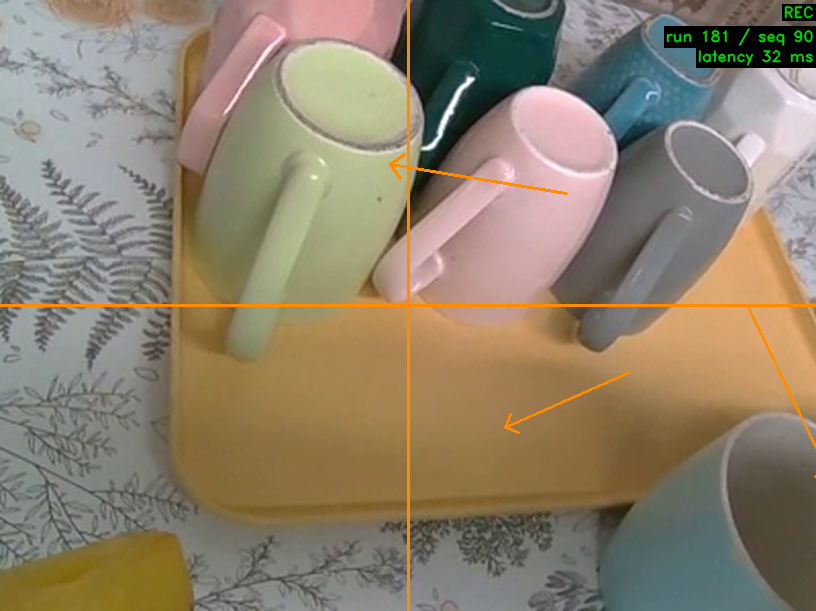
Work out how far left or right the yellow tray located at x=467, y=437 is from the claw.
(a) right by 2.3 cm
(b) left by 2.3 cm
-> b
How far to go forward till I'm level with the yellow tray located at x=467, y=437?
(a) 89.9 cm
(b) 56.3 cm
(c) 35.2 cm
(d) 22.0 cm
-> d
